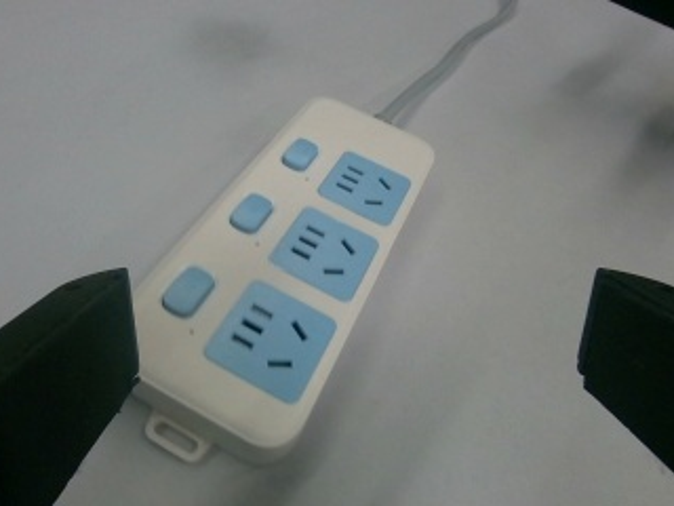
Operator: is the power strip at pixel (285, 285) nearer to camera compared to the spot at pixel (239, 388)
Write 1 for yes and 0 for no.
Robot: 0
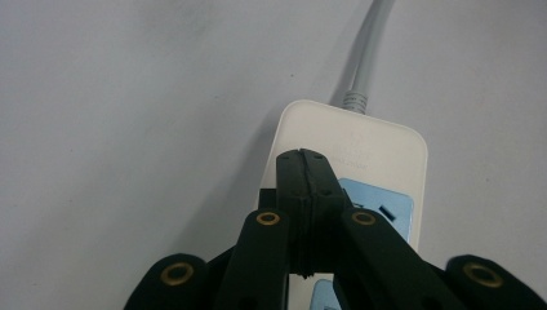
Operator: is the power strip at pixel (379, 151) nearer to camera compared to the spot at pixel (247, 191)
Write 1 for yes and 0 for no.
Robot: 1
